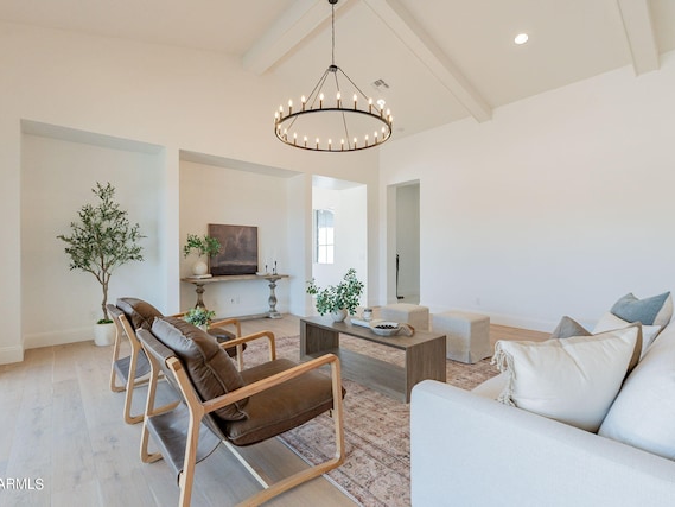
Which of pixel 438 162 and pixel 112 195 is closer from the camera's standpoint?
pixel 112 195

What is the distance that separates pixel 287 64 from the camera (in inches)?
216

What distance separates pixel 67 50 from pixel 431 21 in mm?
4247

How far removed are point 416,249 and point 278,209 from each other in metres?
4.17

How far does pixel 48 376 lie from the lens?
11.1ft

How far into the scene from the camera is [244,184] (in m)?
6.17

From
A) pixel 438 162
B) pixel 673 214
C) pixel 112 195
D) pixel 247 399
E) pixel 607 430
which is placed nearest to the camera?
pixel 607 430

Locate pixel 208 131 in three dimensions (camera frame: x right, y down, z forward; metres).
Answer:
(-1.88, -1.78, 5.12)

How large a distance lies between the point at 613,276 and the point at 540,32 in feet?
10.2

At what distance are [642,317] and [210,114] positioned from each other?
5382mm

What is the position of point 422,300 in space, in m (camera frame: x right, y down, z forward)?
(1.63, 0.91, 6.70)

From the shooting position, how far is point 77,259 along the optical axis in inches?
171

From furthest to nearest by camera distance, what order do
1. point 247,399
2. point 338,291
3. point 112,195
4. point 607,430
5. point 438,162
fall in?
point 438,162, point 112,195, point 338,291, point 247,399, point 607,430

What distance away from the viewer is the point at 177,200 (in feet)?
16.0

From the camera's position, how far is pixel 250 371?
7.62 feet

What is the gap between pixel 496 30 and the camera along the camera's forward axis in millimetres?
4110

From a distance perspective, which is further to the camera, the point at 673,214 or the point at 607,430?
the point at 673,214

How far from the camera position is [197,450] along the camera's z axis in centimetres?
159

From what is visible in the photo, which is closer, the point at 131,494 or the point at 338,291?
the point at 131,494

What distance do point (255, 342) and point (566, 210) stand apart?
458 centimetres

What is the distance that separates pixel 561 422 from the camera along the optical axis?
1158 millimetres

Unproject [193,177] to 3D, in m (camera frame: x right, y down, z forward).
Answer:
(-2.28, -1.21, 5.59)

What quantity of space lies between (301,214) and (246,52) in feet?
8.69
